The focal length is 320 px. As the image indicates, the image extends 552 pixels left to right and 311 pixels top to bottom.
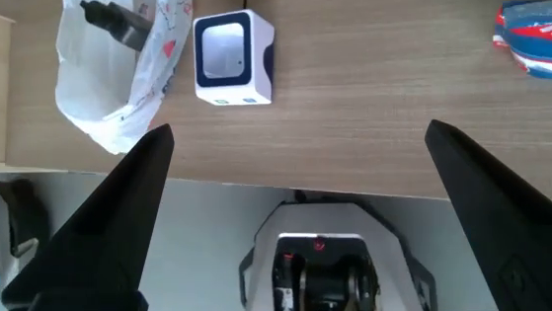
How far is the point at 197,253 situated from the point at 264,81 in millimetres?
1112

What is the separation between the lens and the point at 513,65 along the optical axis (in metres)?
0.337

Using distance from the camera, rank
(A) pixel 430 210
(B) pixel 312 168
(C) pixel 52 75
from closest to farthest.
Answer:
1. (B) pixel 312 168
2. (C) pixel 52 75
3. (A) pixel 430 210

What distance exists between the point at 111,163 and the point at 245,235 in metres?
0.777

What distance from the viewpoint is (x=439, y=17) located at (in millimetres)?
365

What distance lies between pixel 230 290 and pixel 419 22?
120.6 centimetres

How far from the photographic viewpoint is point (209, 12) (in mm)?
497

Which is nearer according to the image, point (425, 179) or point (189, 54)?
point (425, 179)

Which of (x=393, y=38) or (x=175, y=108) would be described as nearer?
(x=393, y=38)

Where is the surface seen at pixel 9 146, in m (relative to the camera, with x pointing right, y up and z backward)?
(-0.594, 0.020, -0.702)

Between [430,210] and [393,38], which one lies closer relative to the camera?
[393,38]

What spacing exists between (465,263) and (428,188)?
84.2 cm

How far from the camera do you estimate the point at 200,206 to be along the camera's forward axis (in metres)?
1.345

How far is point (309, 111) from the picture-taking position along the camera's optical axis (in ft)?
1.392

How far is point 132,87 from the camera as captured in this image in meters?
0.443

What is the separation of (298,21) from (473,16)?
20.7cm

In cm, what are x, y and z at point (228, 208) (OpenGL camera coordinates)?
(-19.0, -21.4, -129.2)

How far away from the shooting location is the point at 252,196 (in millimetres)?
1246

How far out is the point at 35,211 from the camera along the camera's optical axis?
1.706m

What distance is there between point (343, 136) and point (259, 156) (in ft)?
0.394

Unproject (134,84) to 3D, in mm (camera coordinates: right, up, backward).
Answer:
(-196, 99, -441)

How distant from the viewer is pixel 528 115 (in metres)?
0.331

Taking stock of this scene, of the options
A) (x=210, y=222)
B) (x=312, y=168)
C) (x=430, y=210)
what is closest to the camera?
(x=312, y=168)
